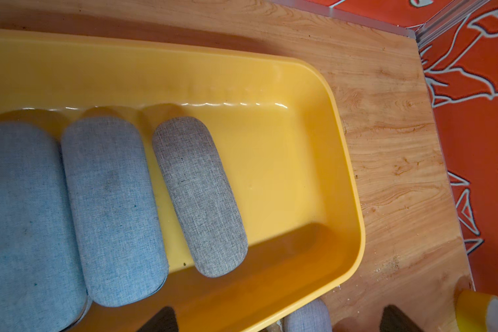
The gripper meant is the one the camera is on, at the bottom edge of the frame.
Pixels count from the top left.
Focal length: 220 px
The end effector reaches the yellow plastic tray seen at (41, 79) with its fingertips after moving one hundred eighty-nine millimetres to the left, eighty-four millimetres up and one hundred thirty-six millimetres forward.
